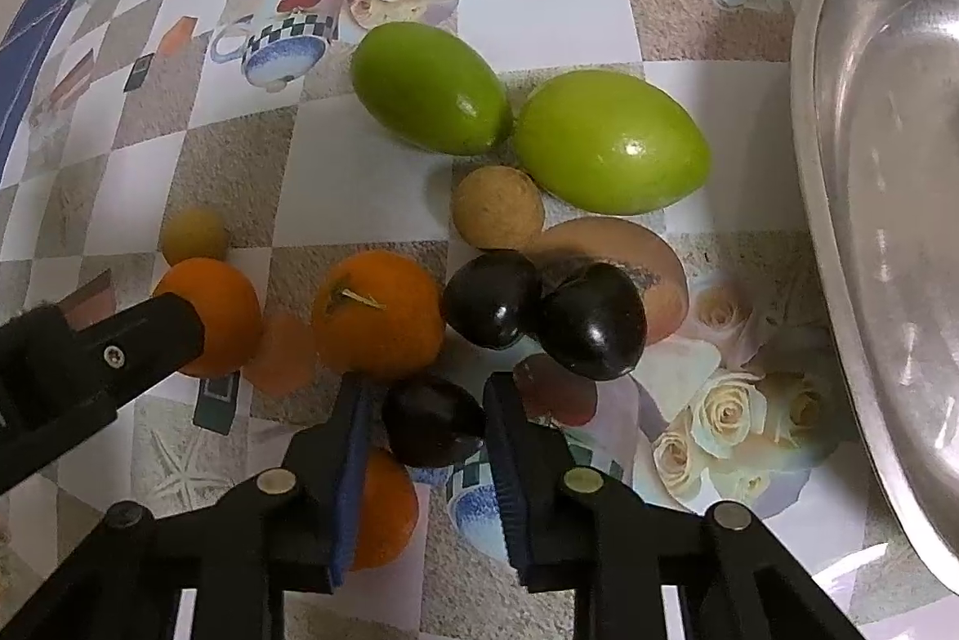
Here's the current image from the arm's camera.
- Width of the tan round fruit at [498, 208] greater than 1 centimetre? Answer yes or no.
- yes
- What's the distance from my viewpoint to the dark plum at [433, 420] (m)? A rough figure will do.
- 0.12 metres
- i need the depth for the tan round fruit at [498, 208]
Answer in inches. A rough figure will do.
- 5 inches
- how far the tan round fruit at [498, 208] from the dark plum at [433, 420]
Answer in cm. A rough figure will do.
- 6 centimetres
